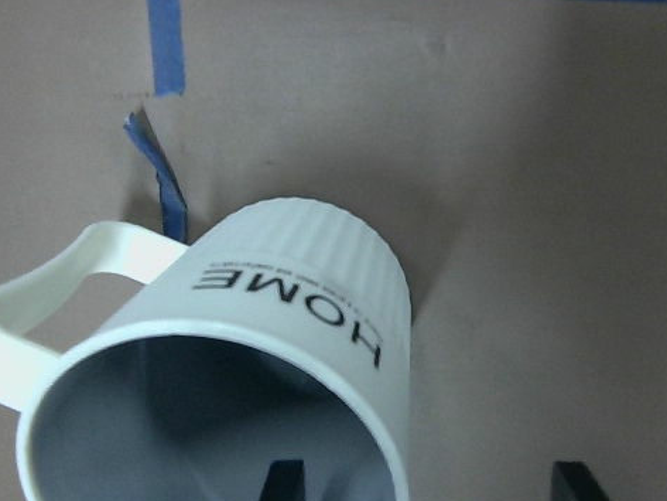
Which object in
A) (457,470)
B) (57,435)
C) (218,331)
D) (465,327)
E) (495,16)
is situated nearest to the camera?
(218,331)

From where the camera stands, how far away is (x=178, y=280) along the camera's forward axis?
0.148 metres

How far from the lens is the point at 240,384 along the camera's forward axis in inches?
9.15

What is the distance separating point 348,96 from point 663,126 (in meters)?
0.095

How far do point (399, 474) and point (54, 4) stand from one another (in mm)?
172

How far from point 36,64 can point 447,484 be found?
20.4 cm

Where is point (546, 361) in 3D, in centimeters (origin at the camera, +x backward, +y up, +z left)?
(-22.3, -3.9, -7.4)

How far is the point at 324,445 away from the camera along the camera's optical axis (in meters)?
0.208

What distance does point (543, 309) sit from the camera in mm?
217

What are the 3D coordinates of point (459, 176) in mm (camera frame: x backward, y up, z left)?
(-205, 23, -40)

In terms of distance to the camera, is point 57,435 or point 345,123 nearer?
point 57,435

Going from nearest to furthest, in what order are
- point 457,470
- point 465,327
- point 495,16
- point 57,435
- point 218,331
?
point 218,331 → point 57,435 → point 495,16 → point 465,327 → point 457,470

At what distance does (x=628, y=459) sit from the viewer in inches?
9.14

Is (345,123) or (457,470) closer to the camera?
(345,123)

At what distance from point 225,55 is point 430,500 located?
17.8 cm

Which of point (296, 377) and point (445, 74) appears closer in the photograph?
point (445, 74)

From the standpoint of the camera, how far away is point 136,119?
0.214 meters

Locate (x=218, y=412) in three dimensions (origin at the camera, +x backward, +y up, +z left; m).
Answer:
(-0.218, -0.053, 0.038)

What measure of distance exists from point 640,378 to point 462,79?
0.120 meters

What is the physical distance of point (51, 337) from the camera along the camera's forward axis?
24.9 centimetres

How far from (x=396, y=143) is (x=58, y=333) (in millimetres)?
143

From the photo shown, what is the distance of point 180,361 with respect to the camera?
21.2 cm

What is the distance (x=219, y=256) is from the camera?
0.159 m
